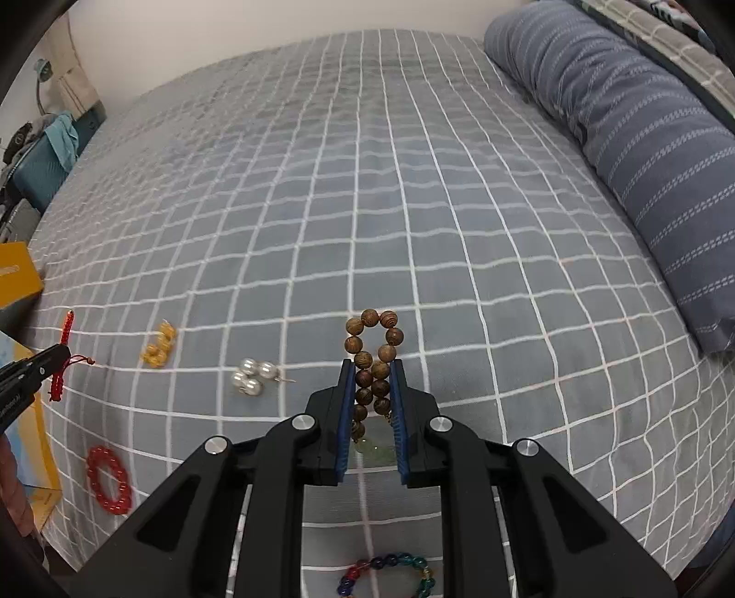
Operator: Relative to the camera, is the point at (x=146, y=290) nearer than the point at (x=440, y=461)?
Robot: No
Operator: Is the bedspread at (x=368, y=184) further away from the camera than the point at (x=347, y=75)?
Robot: No
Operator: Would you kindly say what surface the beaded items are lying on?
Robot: A bed with a grey checked cover
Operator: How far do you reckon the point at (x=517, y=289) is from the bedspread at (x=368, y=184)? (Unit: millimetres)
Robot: That's roughly 185 mm.
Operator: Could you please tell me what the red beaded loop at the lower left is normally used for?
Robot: It is normally worn around the wrist as jewellery.
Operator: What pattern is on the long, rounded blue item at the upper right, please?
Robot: White dashed stripes
